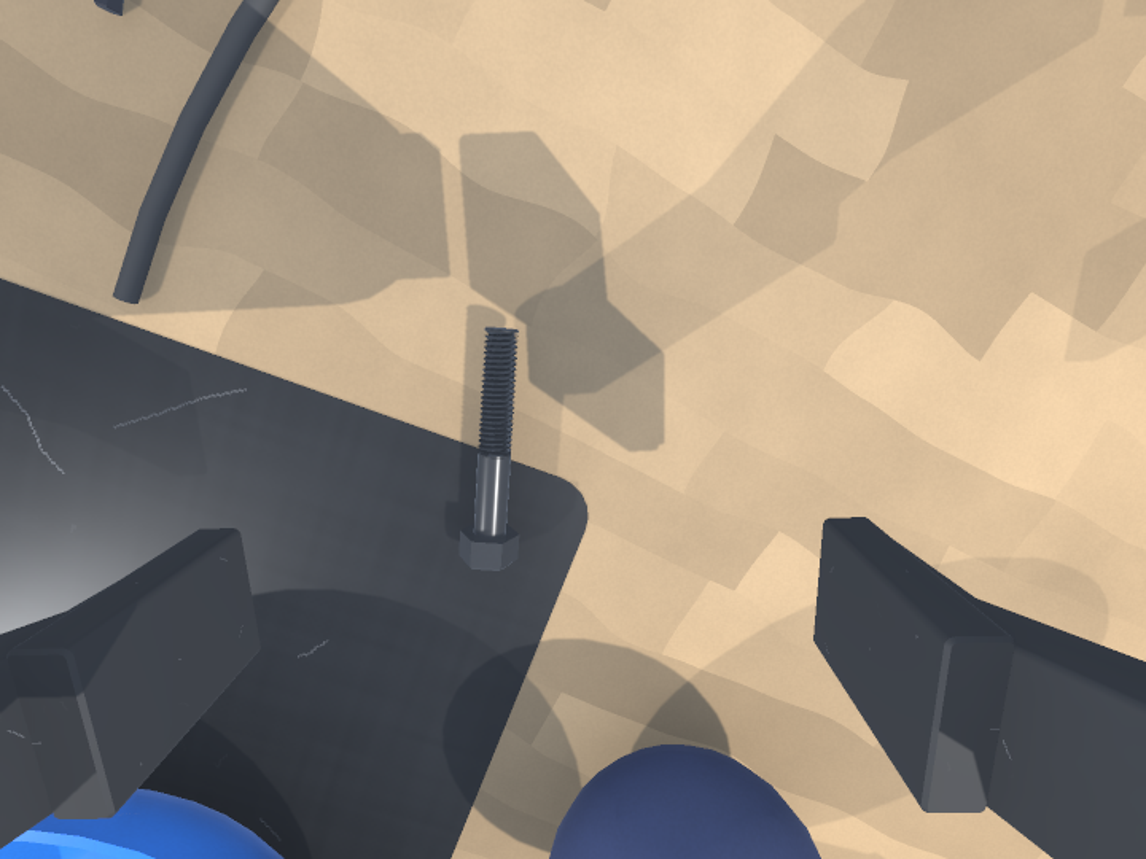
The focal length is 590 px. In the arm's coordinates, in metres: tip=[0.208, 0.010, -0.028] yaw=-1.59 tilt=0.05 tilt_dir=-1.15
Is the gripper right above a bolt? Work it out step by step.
Bolt: at (494, 460)
Spot straight below the gripper: (539, 497)
Offset right in the picture: about -0.009 m
Offset up in the picture: about 0.013 m
Picture right, in the arm's axes = (cos(yaw), sin(yaw)) = (cos(-1.59), sin(-1.59)) = (-0.019, -1.000)
Picture up, in the arm's axes = (-sin(yaw), cos(yaw)) = (1.000, -0.019)
Move = offset right * picture right + offset up * picture up = -0.009 * (-0.019, -1.000) + 0.013 * (1.000, -0.019) = (0.013, 0.009) m
Target = tip + move = (0.208, 0.010) + (0.013, 0.009) = (0.221, 0.019) m
Length of the move = sqrt(0.013^2 + 0.009^2) = 0.016 m
Lined up (within 0.02 m)? 0.016 < 0.02, so yes
